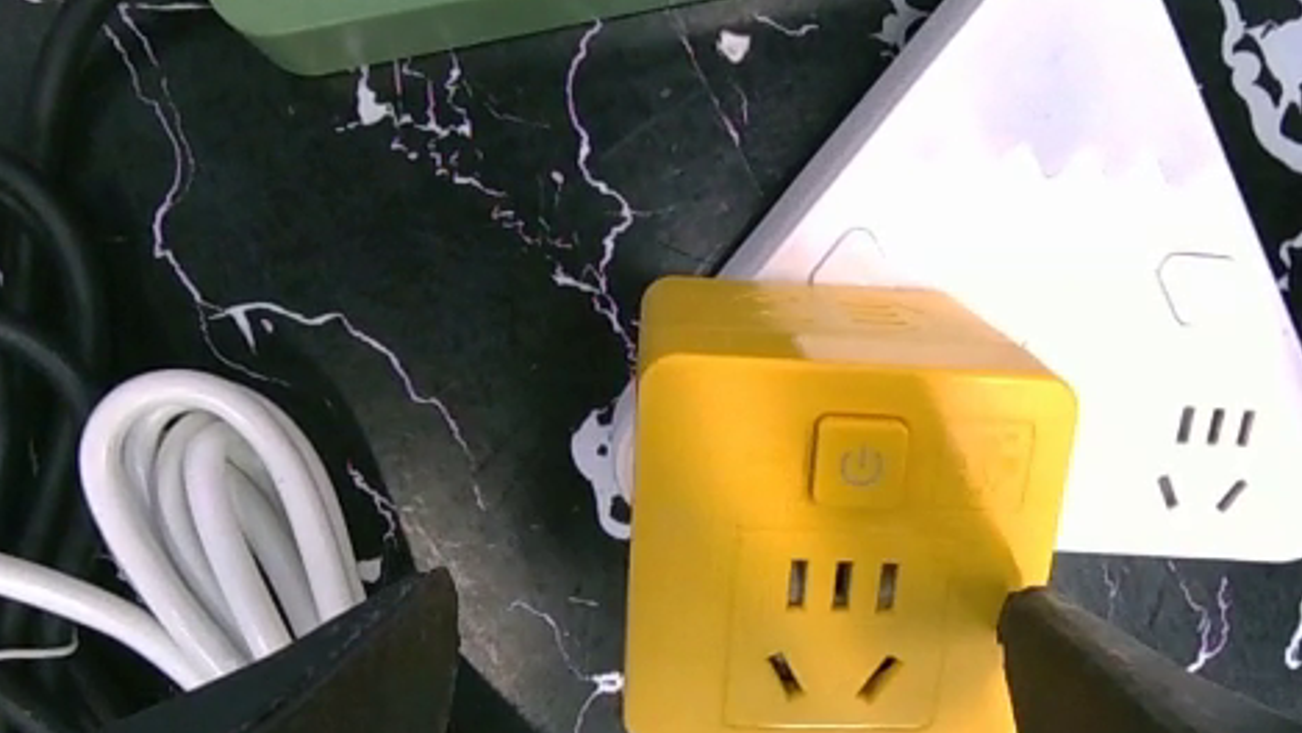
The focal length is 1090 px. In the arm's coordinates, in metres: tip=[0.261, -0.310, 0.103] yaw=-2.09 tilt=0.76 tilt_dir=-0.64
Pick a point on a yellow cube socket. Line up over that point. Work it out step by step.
Yellow cube socket: pixel (853, 453)
Spot straight below the gripper: (736, 597)
Gap right in the image ≈ 0.014 m
Gap up in the image ≈ 0.020 m
Image right, in the arm's axes = (cos(yaw), sin(yaw)) = (cos(-2.09), sin(-2.09)) = (-0.496, -0.868)
Image up, in the arm's axes = (-sin(yaw), cos(yaw)) = (0.868, -0.496)
Move = gap right × image right + gap up × image up = 0.014 × (-0.496, -0.868) + 0.020 × (0.868, -0.496) = (0.010, -0.022) m
New position = tip + move = (0.261, -0.310) + (0.010, -0.022) = (0.271, -0.332) m
Distance to move = √(0.010² + (-0.022)²) = 0.024 m
Lined up before moving (within 0.02 m)? 0.024 ≥ 0.02, so no
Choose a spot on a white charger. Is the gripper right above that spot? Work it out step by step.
White charger: pixel (1034, 170)
Spot straight below the gripper: (736, 597)
Gap right in the image ≈ 0.057 m
Gap up in the image ≈ 0.066 m
Image right, in the arm's axes = (cos(yaw), sin(yaw)) = (cos(-2.09), sin(-2.09)) = (-0.496, -0.868)
Image up, in the arm's axes = (-sin(yaw), cos(yaw)) = (0.868, -0.496)
Move = gap right × image right + gap up × image up = 0.057 × (-0.496, -0.868) + 0.066 × (0.868, -0.496) = (0.029, -0.082) m
New position = tip + move = (0.261, -0.310) + (0.029, -0.082) = (0.290, -0.392) m
Distance to move = √(0.029² + (-0.082)²) = 0.087 m
Lined up (within 0.02 m)? 0.087 ≥ 0.02, so no
